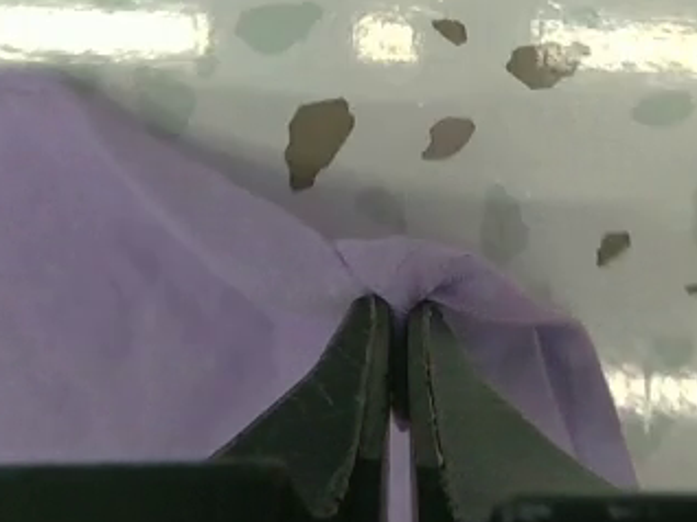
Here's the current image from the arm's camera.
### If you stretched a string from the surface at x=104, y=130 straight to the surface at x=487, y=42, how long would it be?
9.6 centimeters

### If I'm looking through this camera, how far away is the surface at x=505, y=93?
20.2 centimeters

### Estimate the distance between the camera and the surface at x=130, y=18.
21.1 centimeters

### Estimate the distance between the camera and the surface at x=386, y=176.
21.1 centimeters

